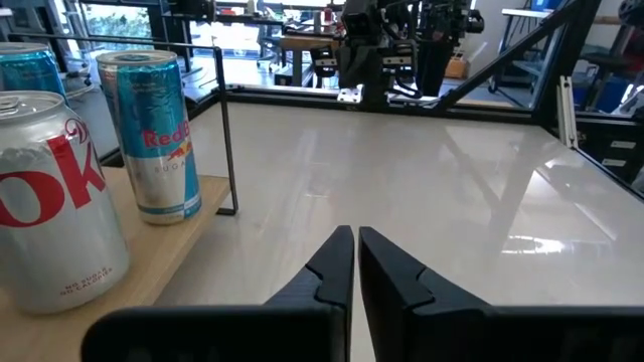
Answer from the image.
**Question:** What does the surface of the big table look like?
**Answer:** It is smooth, pale and glossy, with reflections and bright glare on the right side.

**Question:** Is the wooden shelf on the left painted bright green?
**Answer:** No, it's light brown wood.

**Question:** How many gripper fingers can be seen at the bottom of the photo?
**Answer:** Two gripper fingers.

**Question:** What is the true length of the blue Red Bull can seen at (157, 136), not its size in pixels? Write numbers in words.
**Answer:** Five inches

